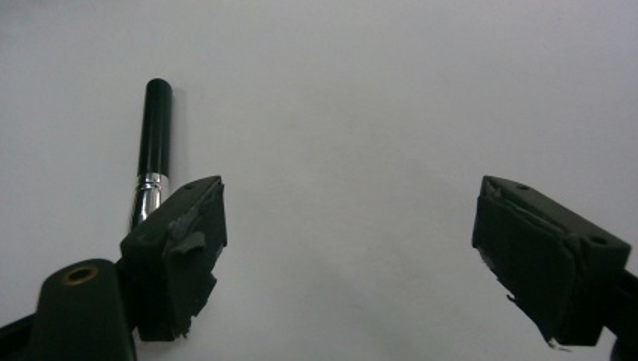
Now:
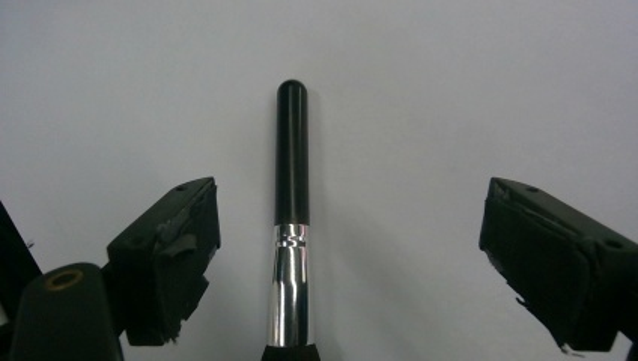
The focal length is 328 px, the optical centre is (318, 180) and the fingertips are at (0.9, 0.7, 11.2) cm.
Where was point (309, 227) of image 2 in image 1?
[167, 177]
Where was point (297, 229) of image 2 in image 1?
[152, 176]
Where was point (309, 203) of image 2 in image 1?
[167, 160]
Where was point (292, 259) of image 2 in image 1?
[147, 197]
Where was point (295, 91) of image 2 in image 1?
[160, 87]
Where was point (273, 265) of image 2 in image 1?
[133, 207]
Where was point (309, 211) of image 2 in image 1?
[168, 167]
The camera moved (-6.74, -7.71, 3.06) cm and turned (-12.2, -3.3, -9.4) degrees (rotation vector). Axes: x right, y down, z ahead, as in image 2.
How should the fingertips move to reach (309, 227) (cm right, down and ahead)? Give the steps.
Same point in image 1: (167, 177)
Lens distortion: small
With the camera's turn undone = (167, 177) rotated by (12.2, 3.3, 9.4) degrees = (193, 84)
Disparity in y = 84 − 227 = -143 px
Pixels from centre = 84 − 180 = -96 px
Depth = (focal length × move down − pixels from centre × move ahead) / disparity = (328 × (-7.71) − (-96) × 3.06) / (-143) = (-2528.88 − (-293.76)) / (-143) = -2235.12 / (-143) = 15.6 cm
Right of the camera = (x − centre x) × depth / focal length = (309 − 318) × 15.6 / 328 = -0.4 cm
Down from the camera = (y − centre y) × depth / focal length = (227 − 180) × 15.6 / 328 = 2.2 cm
From the fingertips = (right, down, depth) − fingertips = (-0.4, 2.2, 15.6) − (0.9, 0.7, 11.2) = (-1.3, 1.5, 4.4) cm
If I closed now, would that point be between the fingertips? no
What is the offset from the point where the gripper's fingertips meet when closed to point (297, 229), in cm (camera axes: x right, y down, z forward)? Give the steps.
Same point in image 1: (152, 176)
Lens distortion: small
With the camera's turn undone = (152, 176) rotated by (12.2, 3.3, 9.4) degrees = (179, 80)
Disparity in y = 80 − 229 = -149 px
Pixels from centre = 80 − 180 = -100 px
Depth = (focal length × move down − pixels from centre × move ahead) / disparity = (328 × (-7.71) − (-100) × 3.06) / (-149) = (-2528.88 − (-306)) / (-149) = -2222.88 / (-149) = 14.9 cm
Right of the camera = (x − centre x) × depth / focal length = (297 − 318) × 14.9 / 328 = -1.0 cm
Down from the camera = (y − centre y) × depth / focal length = (229 − 180) × 14.9 / 328 = 2.2 cm
From the fingertips = (right, down, depth) − fingertips = (-1.0, 2.2, 14.9) − (0.9, 0.7, 11.2) = (-1.9, 1.5, 3.7) cm
If I closed now, would that point be between the fingertips? no
